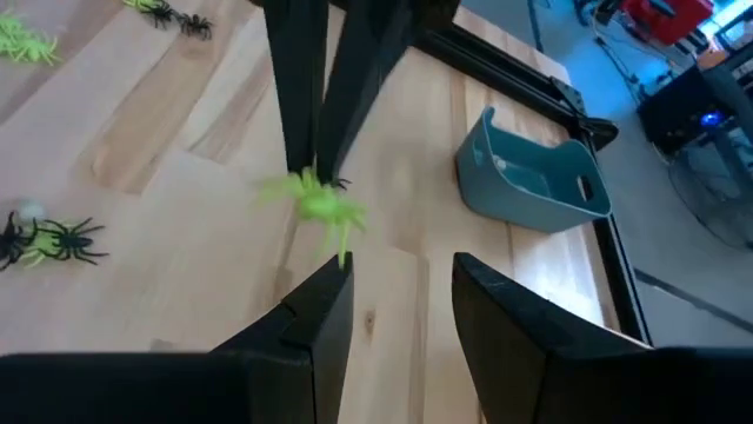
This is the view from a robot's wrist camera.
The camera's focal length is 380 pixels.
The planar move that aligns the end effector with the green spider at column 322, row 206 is 24 mm left and 21 mm up.
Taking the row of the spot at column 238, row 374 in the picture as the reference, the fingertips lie above it.
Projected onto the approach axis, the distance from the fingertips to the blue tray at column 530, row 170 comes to 342 mm.
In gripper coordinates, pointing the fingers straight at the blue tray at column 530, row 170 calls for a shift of 173 mm right and 60 mm down.
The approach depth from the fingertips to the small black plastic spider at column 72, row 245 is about 96 mm.
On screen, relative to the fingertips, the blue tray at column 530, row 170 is higher.
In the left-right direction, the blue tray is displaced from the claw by 173 mm right.
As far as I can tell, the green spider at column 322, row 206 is 99 mm from the camera.
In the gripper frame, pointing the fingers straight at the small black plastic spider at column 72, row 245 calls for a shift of 181 mm left and 39 mm down.
